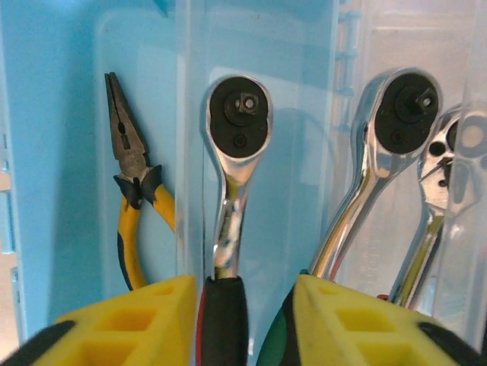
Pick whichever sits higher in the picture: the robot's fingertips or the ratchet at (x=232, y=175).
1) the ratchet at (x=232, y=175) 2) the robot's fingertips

1

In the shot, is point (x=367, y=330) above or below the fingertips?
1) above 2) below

2

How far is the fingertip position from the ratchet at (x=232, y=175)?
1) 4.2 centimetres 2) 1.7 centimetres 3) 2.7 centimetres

1

